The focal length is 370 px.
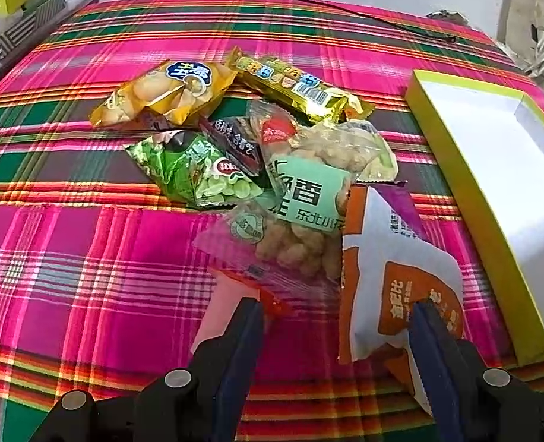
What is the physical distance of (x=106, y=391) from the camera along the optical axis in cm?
15.9

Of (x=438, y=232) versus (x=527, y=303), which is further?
(x=438, y=232)

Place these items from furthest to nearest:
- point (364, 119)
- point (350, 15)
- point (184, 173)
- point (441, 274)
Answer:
point (350, 15)
point (364, 119)
point (184, 173)
point (441, 274)

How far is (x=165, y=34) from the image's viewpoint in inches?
16.36

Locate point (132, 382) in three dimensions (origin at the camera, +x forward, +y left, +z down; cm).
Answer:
(16.3, 7.3, 8.0)

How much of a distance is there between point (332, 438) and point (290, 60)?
35.7 cm

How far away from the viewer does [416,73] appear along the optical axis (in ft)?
1.003

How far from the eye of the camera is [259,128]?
20.2 centimetres

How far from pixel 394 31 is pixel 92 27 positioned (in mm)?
459

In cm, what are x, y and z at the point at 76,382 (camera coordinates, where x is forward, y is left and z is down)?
(15.9, 10.6, 8.3)

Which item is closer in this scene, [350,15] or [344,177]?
[344,177]

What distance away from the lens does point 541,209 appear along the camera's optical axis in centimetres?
24.5

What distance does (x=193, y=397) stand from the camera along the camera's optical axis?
7.6cm

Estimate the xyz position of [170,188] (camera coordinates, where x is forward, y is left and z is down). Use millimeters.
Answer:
(226, 65, -20)

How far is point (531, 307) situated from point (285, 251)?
0.141 m

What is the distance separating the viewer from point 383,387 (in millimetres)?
165

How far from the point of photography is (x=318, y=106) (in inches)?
11.15

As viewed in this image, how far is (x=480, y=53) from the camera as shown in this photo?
0.477m

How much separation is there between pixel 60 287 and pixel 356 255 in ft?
0.566

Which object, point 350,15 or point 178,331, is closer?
point 178,331

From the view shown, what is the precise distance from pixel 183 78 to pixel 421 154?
7.87 inches

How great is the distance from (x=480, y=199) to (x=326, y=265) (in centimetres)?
11.5

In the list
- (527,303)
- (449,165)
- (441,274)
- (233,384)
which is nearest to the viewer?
(233,384)
